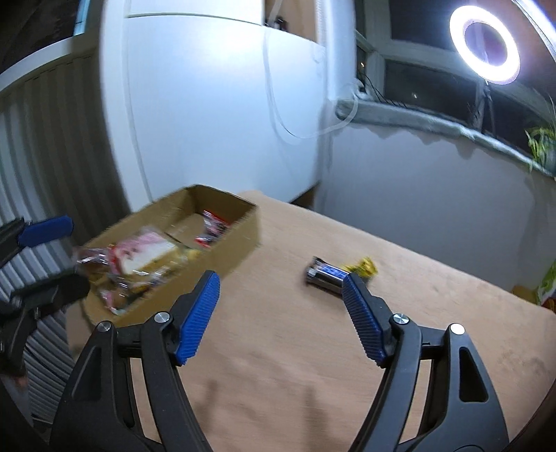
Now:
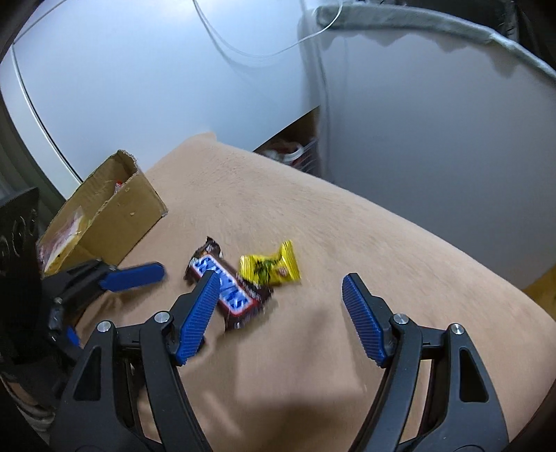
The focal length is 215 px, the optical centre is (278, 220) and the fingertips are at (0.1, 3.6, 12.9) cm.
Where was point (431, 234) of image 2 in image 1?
[428, 259]
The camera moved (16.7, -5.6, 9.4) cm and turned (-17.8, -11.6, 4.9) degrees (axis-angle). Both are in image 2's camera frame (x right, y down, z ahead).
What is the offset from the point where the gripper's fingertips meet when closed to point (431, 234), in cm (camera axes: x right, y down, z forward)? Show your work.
Same point in image 1: (428, 259)
Lens distortion: too large to triangulate
Estimated depth ≈ 14.0 cm
Right of the camera ≈ 12.2 cm
Down from the camera ≈ 1.1 cm
From the fingertips = (right, down, depth) − fingertips = (12.2, 1.1, 14.0) − (0.1, 3.6, 12.9) = (12.1, -2.5, 1.1) cm
Between the fingers? no
